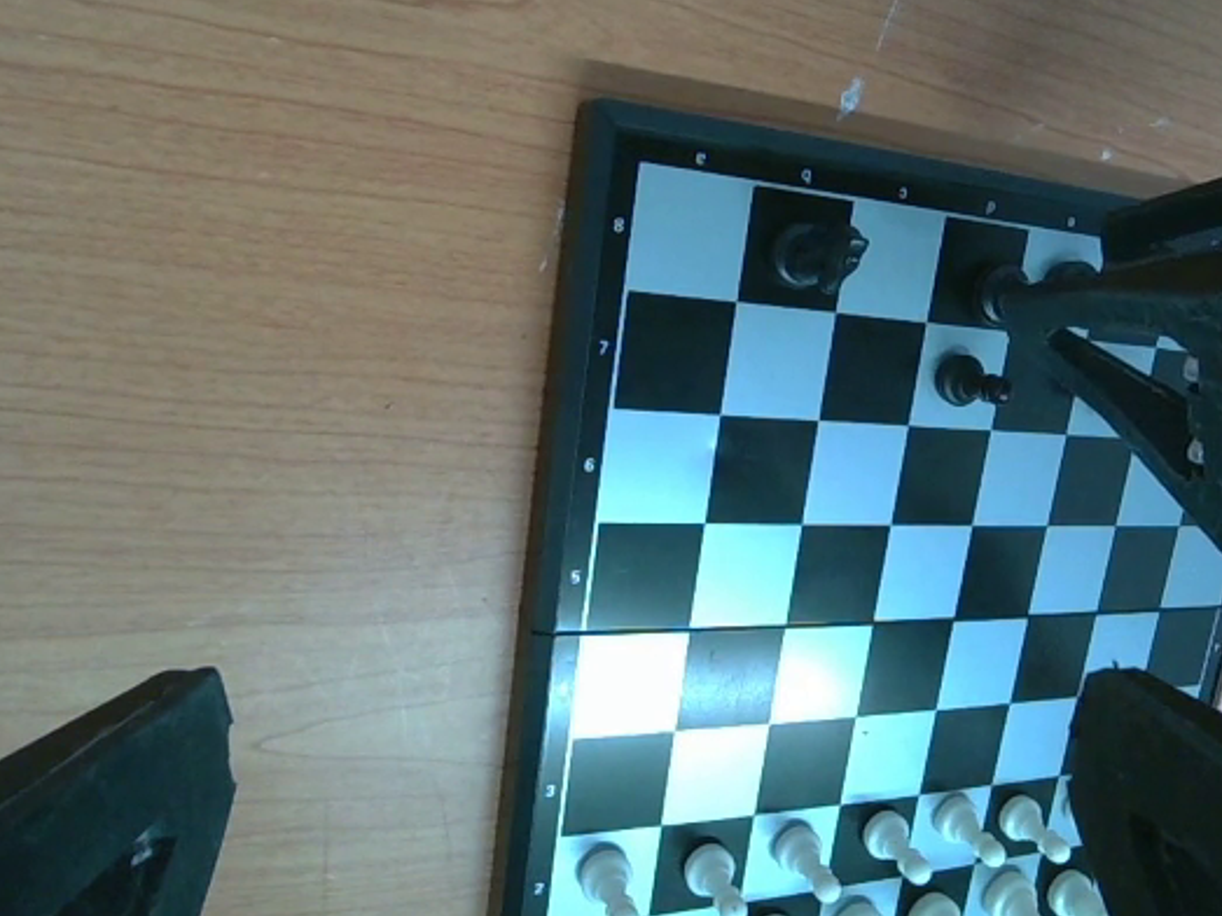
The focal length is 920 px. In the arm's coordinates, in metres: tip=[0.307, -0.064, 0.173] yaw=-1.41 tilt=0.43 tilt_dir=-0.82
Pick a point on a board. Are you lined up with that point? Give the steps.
Board: at (828, 597)
Where the gripper would land: (433, 415)
Offset right in the picture ≈ 0.114 m
Offset up in the picture ≈ -0.062 m
Picture right, in the arm's axes = (cos(yaw), sin(yaw)) = (cos(-1.41), sin(-1.41)) = (0.160, -0.987)
Picture up, in the arm's axes = (-sin(yaw), cos(yaw)) = (0.987, 0.160)
Move = offset right · picture right + offset up · picture up = 0.114 · (0.160, -0.987) + (-0.062) · (0.987, 0.160) = (-0.043, -0.122) m
New position = tip + move = (0.307, -0.064) + (-0.043, -0.122) = (0.264, -0.186) m
Length of the move = √((-0.043)² + (-0.122)²) = 0.129 m
Lined up (within 0.02 m)? 0.129 ≥ 0.02, so no
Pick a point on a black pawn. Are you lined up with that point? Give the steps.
Black pawn: at (963, 382)
Where the gripper would land: (433, 415)
Offset right in the picture ≈ 0.153 m
Offset up in the picture ≈ 0.004 m
Picture right, in the arm's axes = (cos(yaw), sin(yaw)) = (cos(-1.41), sin(-1.41)) = (0.160, -0.987)
Picture up, in the arm's axes = (-sin(yaw), cos(yaw)) = (0.987, 0.160)
Move = offset right · picture right + offset up · picture up = 0.153 · (0.160, -0.987) + 0.004 · (0.987, 0.160) = (0.028, -0.150) m
New position = tip + move = (0.307, -0.064) + (0.028, -0.150) = (0.335, -0.214) m
Length of the move = √(0.028² + (-0.150)²) = 0.153 m
Lined up (within 0.02 m)? 0.153 ≥ 0.02, so no
